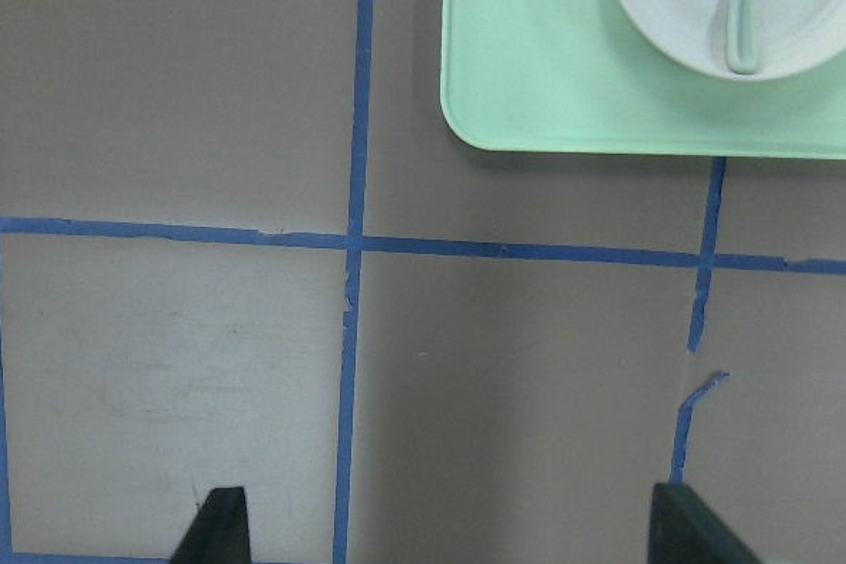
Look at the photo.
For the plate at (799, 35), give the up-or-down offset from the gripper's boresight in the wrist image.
up by 6.8 in
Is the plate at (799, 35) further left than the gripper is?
no
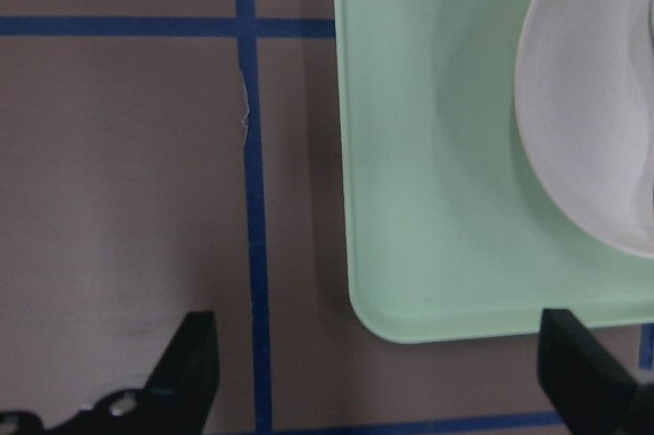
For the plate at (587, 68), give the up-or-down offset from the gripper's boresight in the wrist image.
up by 3.0 in
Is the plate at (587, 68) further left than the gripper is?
no
